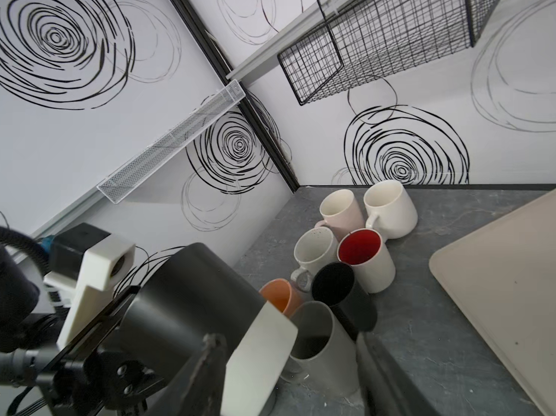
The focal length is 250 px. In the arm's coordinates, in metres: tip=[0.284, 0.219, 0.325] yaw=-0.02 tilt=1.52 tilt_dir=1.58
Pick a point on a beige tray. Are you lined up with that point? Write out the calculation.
Beige tray: pixel (548, 278)
Going straight down, the gripper lands: below the picture
Gap right in the picture ≈ 0.220 m
Gap up in the picture ≈ 0.182 m
Picture right, in the arm's axes = (cos(yaw), sin(yaw)) = (cos(-0.02), sin(-0.02)) = (1.000, -0.020)
Picture up, in the arm's axes = (-sin(yaw), cos(yaw)) = (0.020, 1.000)
Move = gap right × picture right + gap up × picture up = 0.220 × (1.000, -0.020) + 0.182 × (0.020, 1.000) = (0.224, 0.178) m
Target = tip + move = (0.284, 0.219) + (0.224, 0.178) = (0.508, 0.397) m
Distance to move = √(0.224² + 0.178²) = 0.286 m
Lined up (within 0.02 m)? 0.286 ≥ 0.02, so no
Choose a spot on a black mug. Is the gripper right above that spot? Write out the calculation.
Black mug: pixel (337, 289)
Going straight down, the gripper lands: below the picture
Gap right in the picture ≈ -0.057 m
Gap up in the picture ≈ 0.262 m
Picture right, in the arm's axes = (cos(yaw), sin(yaw)) = (cos(-0.02), sin(-0.02)) = (1.000, -0.020)
Picture up, in the arm's axes = (-sin(yaw), cos(yaw)) = (0.020, 1.000)
Move = gap right × picture right + gap up × picture up = -0.057 × (1.000, -0.020) + 0.262 × (0.020, 1.000) = (-0.052, 0.263) m
Target = tip + move = (0.284, 0.219) + (-0.052, 0.263) = (0.232, 0.482) m
Distance to move = √((-0.052)² + 0.263²) = 0.268 m
Lined up (within 0.02 m)? 0.268 ≥ 0.02, so no
